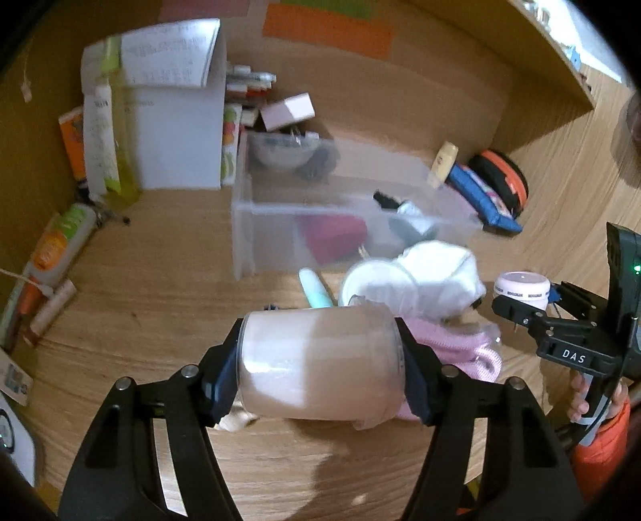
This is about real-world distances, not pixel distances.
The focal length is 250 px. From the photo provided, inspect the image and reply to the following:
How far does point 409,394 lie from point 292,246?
15.1cm

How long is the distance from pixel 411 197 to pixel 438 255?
17.1 centimetres

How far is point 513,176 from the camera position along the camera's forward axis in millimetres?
341

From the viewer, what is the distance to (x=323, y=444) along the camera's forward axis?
5.12 inches

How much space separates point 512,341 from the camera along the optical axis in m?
0.22

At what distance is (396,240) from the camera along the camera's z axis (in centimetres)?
22.7

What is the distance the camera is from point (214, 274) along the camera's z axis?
0.21 metres

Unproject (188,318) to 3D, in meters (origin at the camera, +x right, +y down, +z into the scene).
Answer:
(-0.105, 0.047, 0.173)

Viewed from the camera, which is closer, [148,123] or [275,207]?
[275,207]

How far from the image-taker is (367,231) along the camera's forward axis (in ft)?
0.69

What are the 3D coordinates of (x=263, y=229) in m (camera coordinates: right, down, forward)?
(-0.043, -0.022, 0.181)

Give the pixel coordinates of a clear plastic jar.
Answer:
[317, 373]

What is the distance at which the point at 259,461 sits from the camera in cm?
11.3

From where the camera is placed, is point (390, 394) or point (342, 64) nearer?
point (390, 394)

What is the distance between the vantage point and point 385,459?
126 mm

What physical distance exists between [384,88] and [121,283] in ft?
1.54

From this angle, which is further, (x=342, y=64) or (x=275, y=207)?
(x=342, y=64)

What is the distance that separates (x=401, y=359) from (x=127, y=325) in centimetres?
20.1
